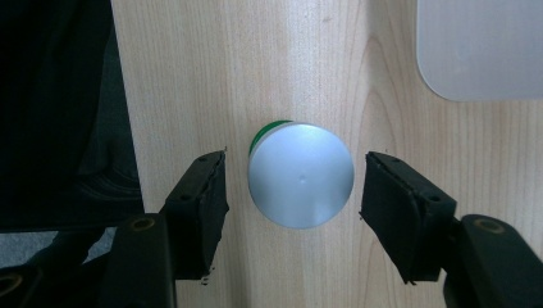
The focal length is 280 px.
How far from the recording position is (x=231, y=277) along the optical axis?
0.166 metres

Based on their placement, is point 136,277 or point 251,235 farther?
point 251,235

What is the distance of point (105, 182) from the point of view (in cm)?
25.7

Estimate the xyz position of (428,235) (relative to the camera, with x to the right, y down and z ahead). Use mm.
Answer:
(40, 21, 70)

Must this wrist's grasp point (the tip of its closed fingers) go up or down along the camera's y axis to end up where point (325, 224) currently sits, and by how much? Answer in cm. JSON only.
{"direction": "down", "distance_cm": 3.5}

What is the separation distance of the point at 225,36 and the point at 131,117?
66mm

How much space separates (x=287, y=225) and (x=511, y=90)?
0.515 feet

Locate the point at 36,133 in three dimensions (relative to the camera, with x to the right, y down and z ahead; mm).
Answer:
(-177, -16, 209)

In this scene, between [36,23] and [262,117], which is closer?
[262,117]

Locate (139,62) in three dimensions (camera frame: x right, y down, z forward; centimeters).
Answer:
(-6.9, -4.8, 14.5)

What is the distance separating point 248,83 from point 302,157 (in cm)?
6.6

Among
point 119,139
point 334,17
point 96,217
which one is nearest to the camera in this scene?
point 334,17

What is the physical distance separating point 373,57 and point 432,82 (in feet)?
0.122

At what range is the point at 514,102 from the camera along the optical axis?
161 mm

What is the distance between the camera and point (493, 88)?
0.159 metres

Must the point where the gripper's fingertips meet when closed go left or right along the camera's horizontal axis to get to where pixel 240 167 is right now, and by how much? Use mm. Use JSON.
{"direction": "left", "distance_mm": 26}

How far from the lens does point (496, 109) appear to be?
0.529 feet

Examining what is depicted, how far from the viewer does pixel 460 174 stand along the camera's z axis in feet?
0.544

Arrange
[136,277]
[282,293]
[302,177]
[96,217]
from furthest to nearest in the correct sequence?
[96,217] → [282,293] → [302,177] → [136,277]

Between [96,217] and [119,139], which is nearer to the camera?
[119,139]

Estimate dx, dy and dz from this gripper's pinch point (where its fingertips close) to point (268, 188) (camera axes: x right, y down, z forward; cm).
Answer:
(-1.0, 0.6, -0.9)

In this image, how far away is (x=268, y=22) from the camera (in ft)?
0.478

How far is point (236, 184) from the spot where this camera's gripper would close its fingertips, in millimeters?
55

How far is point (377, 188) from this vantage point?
9.1cm

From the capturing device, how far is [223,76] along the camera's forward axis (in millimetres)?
149

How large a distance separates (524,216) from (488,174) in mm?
38

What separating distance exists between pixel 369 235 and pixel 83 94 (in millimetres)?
227
